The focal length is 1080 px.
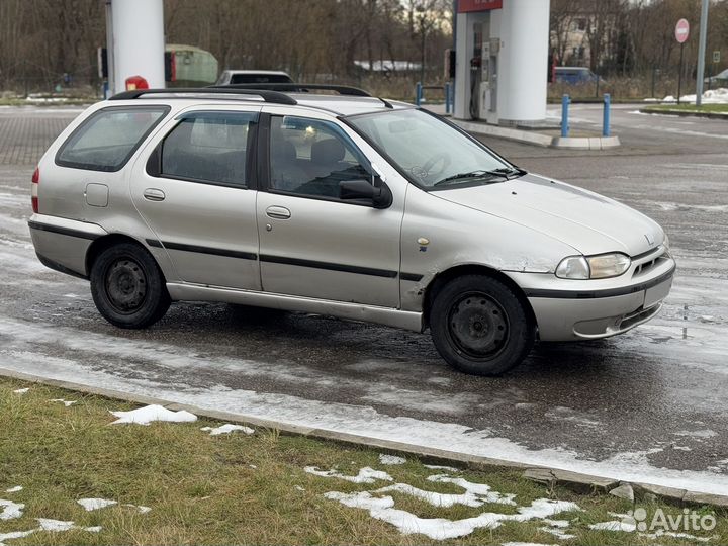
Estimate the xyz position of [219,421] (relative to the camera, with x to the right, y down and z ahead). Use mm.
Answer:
(-754, 775, 5664)

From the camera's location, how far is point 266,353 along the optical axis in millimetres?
7375

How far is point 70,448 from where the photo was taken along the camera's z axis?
5.16 metres

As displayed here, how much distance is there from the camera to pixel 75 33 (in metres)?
54.5

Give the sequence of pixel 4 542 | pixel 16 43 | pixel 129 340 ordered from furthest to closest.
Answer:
pixel 16 43 > pixel 129 340 > pixel 4 542

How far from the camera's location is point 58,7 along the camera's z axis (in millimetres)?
54250

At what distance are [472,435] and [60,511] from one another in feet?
7.20

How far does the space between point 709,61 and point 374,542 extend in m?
60.1

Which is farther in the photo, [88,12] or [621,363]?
[88,12]

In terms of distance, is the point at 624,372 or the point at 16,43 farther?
the point at 16,43

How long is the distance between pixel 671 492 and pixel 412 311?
8.19 feet

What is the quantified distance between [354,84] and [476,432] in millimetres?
47636

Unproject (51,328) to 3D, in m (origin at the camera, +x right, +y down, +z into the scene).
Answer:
(-2.34, 0.41, 8.10)

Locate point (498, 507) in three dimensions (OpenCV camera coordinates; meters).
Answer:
(0.56, 0.98, 4.52)

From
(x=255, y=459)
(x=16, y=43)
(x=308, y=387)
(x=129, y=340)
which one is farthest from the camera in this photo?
(x=16, y=43)

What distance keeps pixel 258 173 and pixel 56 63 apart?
50218mm

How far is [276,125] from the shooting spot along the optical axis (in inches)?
293

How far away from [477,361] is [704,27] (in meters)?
30.4

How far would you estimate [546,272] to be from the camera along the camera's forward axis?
6.34 m

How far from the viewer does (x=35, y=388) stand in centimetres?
623

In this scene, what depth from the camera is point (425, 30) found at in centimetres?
6116

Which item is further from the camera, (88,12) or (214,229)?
(88,12)

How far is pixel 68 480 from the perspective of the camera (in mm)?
4785
